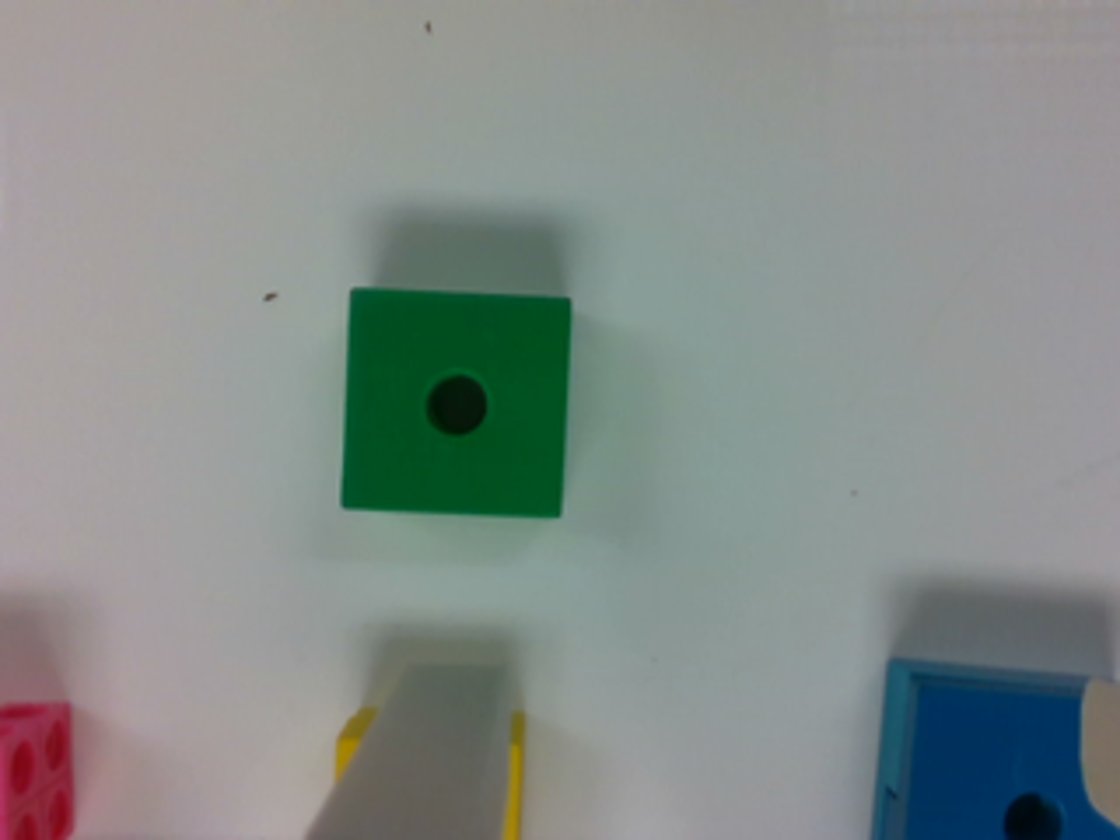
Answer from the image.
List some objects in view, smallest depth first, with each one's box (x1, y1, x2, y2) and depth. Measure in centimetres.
- blue cube: [872, 662, 1120, 840], 28.8 cm
- pink cube: [0, 704, 74, 840], 29.5 cm
- yellow cube: [336, 707, 525, 840], 30.2 cm
- green cube: [343, 287, 570, 518], 30.4 cm

